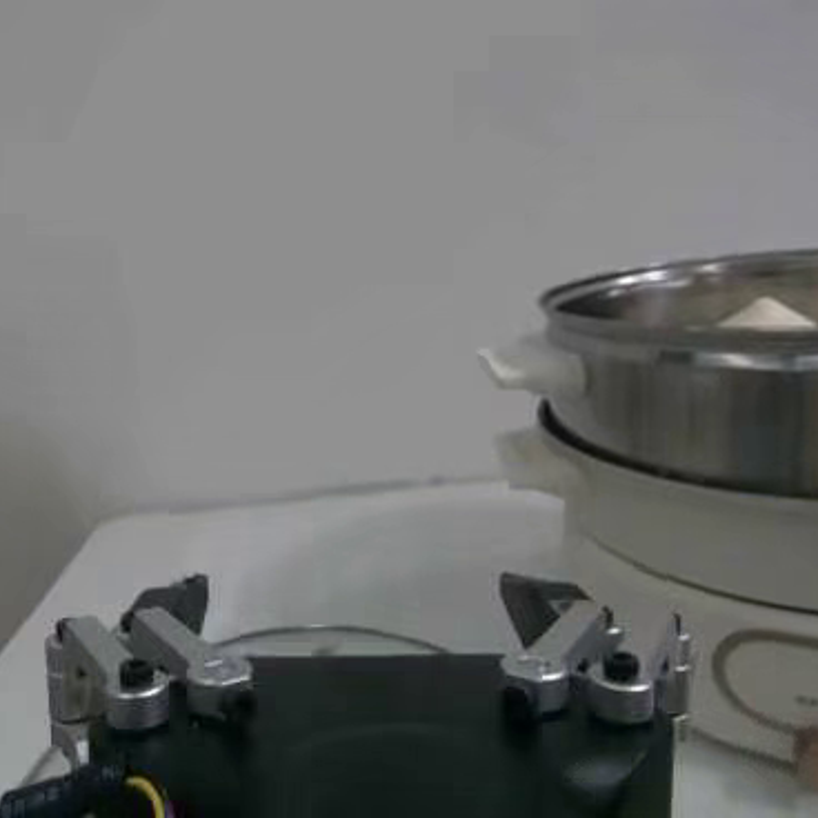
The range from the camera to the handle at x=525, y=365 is 0.400 m.
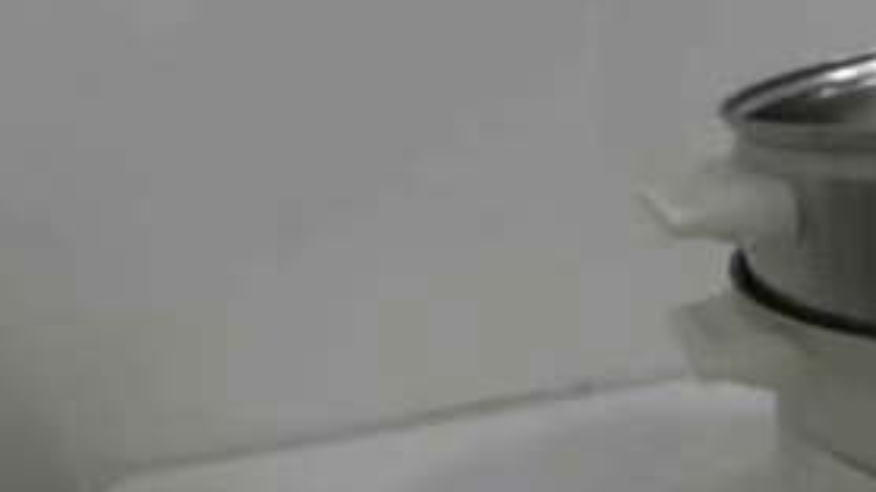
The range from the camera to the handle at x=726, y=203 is 0.385 m.
